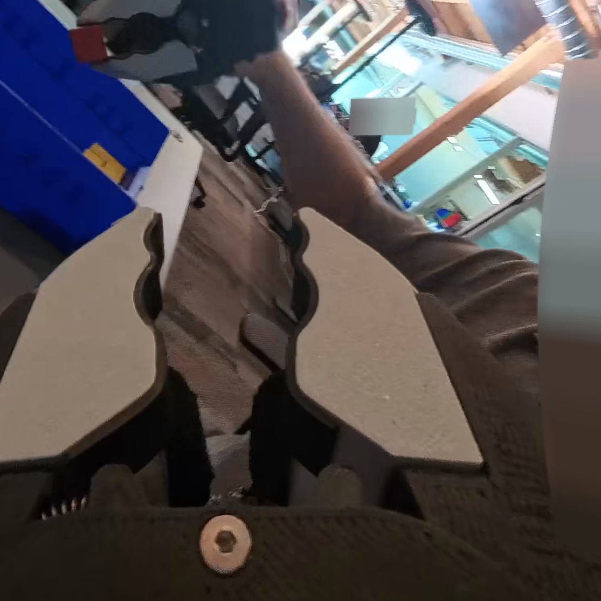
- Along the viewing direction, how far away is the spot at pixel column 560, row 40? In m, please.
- 3.90 m
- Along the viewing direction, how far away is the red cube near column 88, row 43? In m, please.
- 0.30 m
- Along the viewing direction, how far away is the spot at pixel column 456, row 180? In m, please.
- 5.11 m
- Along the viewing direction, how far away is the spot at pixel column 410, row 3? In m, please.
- 3.39 m
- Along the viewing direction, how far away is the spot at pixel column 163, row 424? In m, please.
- 0.08 m
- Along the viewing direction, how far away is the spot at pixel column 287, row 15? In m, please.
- 0.28 m
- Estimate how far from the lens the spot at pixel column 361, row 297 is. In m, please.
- 0.10 m
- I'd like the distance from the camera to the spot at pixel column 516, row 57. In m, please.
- 4.46 m
